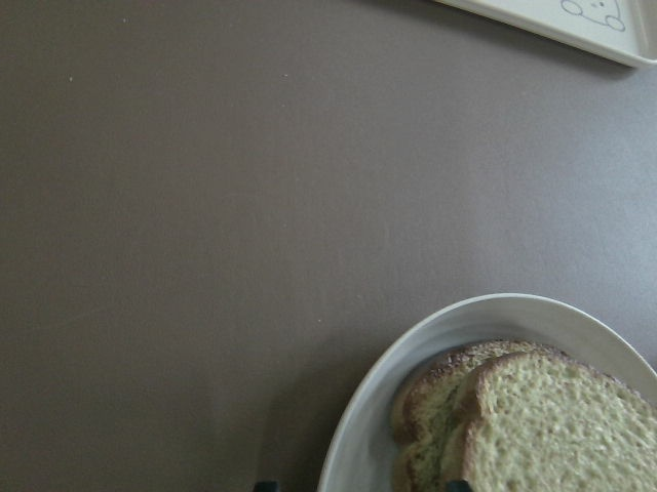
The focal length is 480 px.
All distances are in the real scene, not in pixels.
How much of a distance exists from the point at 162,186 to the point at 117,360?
7.4 centimetres

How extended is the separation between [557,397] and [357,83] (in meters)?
0.178

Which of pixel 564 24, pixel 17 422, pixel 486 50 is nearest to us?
pixel 17 422

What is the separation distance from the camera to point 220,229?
20.7 centimetres

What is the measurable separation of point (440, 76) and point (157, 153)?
16.6 centimetres

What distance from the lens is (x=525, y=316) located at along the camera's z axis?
225 millimetres

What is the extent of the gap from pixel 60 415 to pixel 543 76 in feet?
1.052

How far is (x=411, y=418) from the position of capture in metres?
0.190

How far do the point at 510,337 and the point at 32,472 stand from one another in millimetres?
203

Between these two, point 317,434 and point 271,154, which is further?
point 271,154

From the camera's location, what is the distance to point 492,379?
7.33 inches

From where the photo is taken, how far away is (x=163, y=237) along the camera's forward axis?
0.651ft

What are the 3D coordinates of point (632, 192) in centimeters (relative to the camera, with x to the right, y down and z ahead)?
(19.5, -3.6, 30.5)

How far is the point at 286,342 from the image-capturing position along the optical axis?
0.203 meters

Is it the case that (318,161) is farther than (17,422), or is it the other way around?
(318,161)

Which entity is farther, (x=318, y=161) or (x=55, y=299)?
(x=318, y=161)

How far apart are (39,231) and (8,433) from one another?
0.073m

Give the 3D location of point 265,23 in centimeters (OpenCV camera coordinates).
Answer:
(-3.3, -11.7, 24.6)

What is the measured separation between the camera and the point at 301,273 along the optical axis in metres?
0.214

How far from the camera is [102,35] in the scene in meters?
0.214

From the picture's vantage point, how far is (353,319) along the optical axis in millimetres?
216

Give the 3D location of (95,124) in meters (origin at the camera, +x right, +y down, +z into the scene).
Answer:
(-0.099, -0.053, 0.202)

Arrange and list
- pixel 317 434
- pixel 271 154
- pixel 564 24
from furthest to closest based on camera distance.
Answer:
pixel 564 24, pixel 271 154, pixel 317 434
